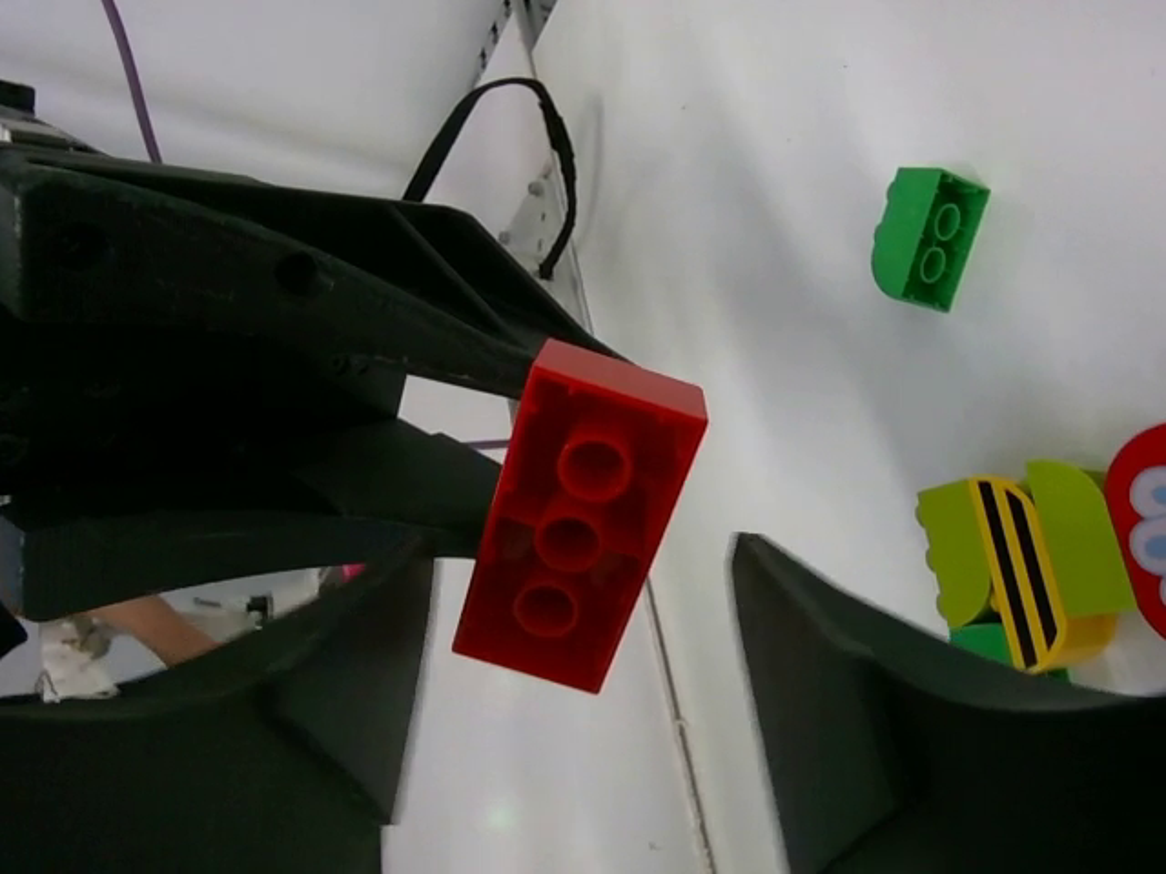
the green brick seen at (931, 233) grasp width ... 4 cm
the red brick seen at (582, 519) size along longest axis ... 7 cm
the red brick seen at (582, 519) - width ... 3 cm
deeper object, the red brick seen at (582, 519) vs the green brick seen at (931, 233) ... the green brick
